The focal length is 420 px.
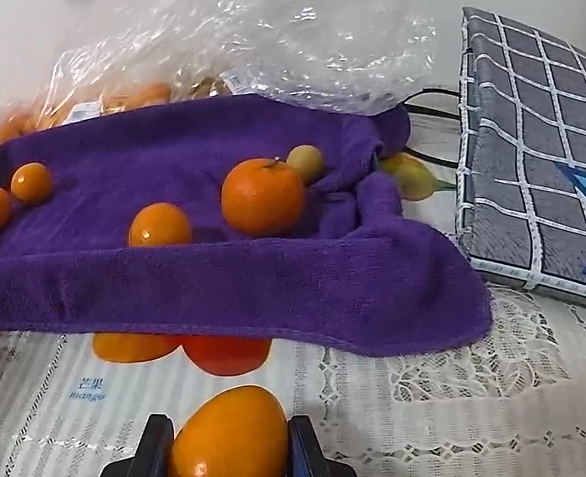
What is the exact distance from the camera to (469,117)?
11.05 inches

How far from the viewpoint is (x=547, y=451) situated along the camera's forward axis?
4.58 inches

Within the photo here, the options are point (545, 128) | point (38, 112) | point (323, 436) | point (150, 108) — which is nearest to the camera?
point (323, 436)

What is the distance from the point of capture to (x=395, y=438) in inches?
5.05

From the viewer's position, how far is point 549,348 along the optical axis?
0.151 m

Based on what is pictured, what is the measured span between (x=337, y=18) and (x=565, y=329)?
279 millimetres

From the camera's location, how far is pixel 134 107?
15.02 inches

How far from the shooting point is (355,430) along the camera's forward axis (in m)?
0.132

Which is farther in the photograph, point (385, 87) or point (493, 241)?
point (385, 87)

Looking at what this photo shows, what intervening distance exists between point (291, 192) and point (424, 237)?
73 mm

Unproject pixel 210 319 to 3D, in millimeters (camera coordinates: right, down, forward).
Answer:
(-34, 33, 169)

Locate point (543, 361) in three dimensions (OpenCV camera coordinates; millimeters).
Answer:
(105, 44, 147)

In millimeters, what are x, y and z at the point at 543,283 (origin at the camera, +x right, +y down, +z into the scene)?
(114, 14, 168)

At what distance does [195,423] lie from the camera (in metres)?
0.099

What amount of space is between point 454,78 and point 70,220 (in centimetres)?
45.8

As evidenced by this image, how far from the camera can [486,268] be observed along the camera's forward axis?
177 millimetres

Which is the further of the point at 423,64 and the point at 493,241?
the point at 423,64

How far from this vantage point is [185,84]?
0.388 metres

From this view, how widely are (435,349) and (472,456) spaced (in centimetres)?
4.6

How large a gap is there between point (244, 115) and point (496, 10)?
1.209 ft

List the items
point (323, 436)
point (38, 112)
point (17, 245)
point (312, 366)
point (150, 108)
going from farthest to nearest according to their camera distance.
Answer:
1. point (38, 112)
2. point (150, 108)
3. point (17, 245)
4. point (312, 366)
5. point (323, 436)

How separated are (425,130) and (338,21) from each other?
4.43 inches

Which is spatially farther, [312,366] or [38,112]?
[38,112]
